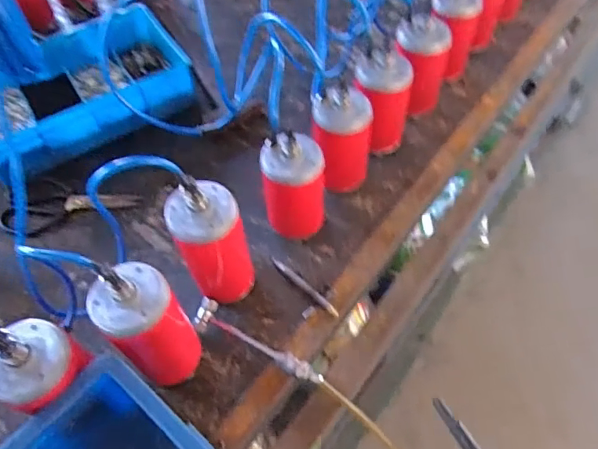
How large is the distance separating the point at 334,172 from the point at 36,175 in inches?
16.60

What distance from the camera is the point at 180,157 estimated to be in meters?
0.796

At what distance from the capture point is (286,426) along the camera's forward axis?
56.8 cm

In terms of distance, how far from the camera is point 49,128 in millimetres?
732

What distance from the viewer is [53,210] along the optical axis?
0.699 meters

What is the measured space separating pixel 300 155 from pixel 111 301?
266mm

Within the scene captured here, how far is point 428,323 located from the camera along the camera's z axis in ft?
4.606

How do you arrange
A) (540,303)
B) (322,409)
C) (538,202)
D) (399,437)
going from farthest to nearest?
(538,202) > (540,303) > (399,437) > (322,409)

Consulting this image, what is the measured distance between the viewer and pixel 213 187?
0.529 metres

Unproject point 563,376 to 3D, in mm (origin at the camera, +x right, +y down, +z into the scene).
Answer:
(714, 411, 1327)

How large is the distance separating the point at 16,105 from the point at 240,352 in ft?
1.779

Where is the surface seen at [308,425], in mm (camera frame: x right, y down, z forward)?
(11, 226, 550)

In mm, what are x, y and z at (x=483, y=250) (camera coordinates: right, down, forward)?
(542, 75, 1445)

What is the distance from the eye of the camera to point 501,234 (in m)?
1.522

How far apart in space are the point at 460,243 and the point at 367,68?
84.6 cm

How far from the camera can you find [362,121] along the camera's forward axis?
627 mm

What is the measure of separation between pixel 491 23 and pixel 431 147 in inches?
10.47

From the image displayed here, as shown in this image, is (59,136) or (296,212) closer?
(296,212)

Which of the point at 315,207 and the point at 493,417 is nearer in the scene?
the point at 315,207

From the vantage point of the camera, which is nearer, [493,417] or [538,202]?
[493,417]

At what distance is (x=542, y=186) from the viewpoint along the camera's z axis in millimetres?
1596

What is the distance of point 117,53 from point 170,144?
0.597ft

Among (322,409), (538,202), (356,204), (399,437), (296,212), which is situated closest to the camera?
(322,409)
